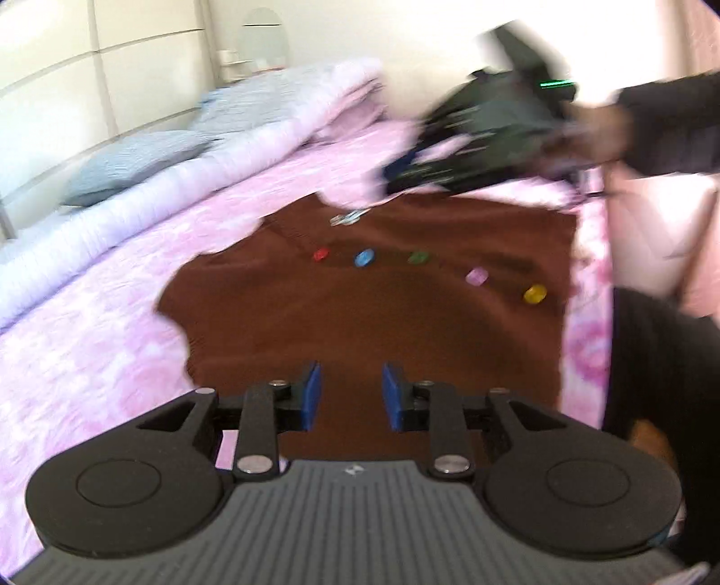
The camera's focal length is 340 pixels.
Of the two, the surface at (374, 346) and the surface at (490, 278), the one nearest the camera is the surface at (374, 346).
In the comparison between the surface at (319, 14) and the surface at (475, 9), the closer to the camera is the surface at (475, 9).
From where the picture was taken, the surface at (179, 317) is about 0.373m away.
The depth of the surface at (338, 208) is 0.564m.
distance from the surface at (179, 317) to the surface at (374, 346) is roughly 0.252m
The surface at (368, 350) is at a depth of 0.270m.
